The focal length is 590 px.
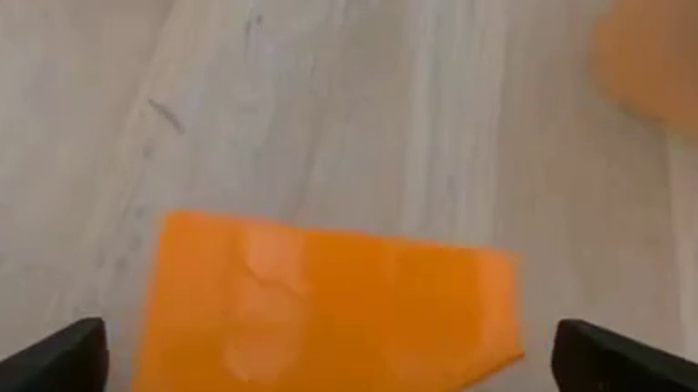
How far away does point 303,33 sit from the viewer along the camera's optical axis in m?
0.165

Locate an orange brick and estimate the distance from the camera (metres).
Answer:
[314,350], 0.087 metres

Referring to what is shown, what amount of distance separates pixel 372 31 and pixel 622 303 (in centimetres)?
9.4

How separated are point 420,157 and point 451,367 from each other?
69 millimetres

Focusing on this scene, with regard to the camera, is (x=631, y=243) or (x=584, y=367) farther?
(x=631, y=243)

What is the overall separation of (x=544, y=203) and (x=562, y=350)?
0.168ft

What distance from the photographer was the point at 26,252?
118 millimetres

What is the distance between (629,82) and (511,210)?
0.055m

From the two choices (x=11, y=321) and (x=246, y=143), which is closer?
(x=11, y=321)

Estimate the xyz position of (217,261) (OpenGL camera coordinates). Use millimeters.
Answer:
(-21, -10, -90)

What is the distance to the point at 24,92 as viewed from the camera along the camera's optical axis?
0.138 m

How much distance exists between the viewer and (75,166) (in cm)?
13.1

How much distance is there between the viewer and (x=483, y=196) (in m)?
0.149

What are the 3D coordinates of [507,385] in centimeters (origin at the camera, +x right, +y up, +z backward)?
(3.3, -4.0, -12.6)

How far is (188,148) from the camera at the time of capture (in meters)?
0.139

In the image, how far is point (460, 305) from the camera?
0.096 meters

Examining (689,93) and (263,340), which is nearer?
(263,340)

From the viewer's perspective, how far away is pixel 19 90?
0.138 meters
